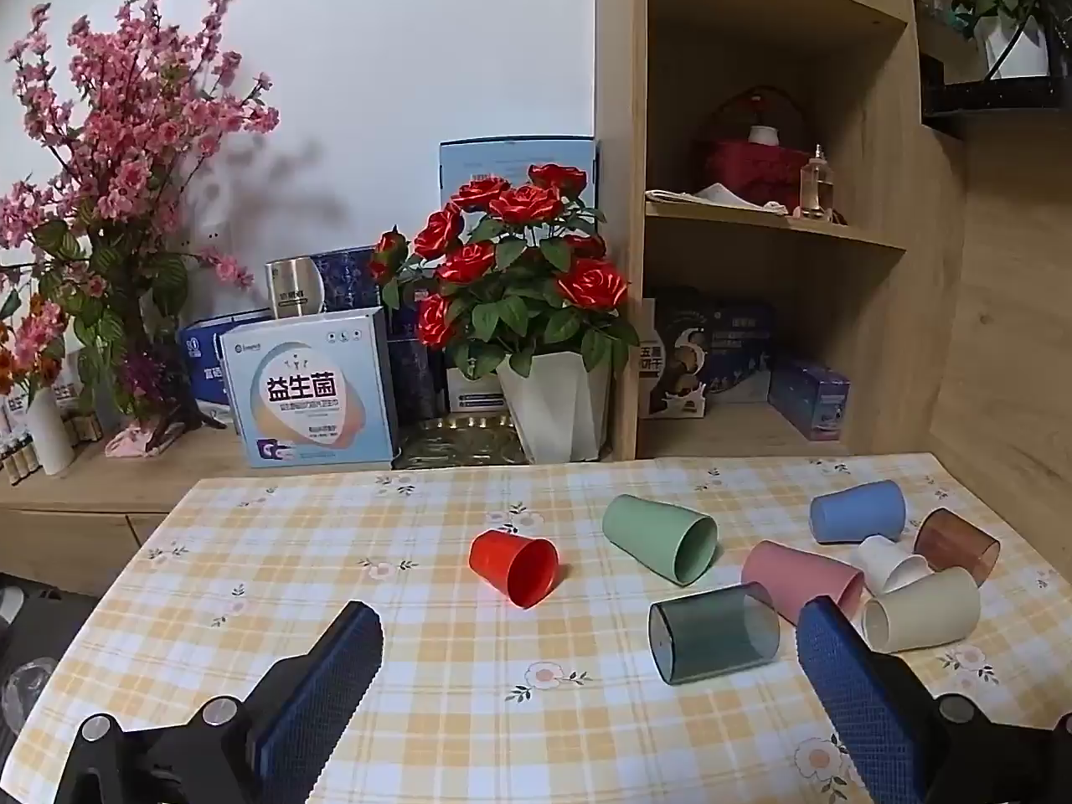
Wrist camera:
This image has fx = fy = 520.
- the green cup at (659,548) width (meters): 0.068
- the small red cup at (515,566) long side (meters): 0.087
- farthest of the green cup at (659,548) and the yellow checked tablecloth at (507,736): green cup
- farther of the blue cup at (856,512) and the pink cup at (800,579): blue cup
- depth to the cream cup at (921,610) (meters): 0.372
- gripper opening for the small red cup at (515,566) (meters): 0.060
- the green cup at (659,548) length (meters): 0.124
